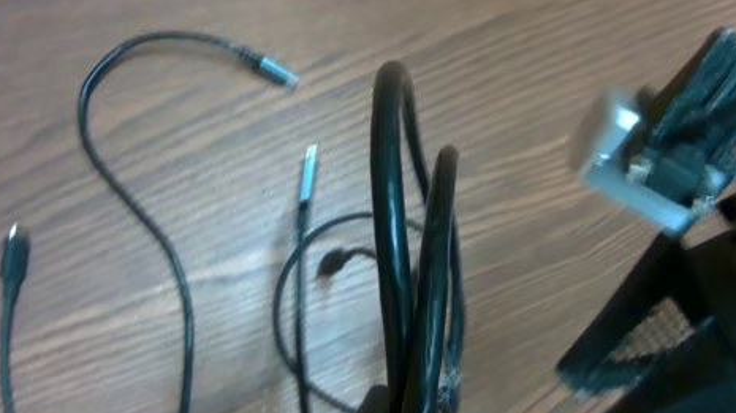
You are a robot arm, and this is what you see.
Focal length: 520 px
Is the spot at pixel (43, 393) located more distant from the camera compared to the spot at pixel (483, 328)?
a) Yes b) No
b)
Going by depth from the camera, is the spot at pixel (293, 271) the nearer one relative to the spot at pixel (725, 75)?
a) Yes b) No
b)
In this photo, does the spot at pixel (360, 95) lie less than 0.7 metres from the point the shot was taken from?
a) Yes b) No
a)
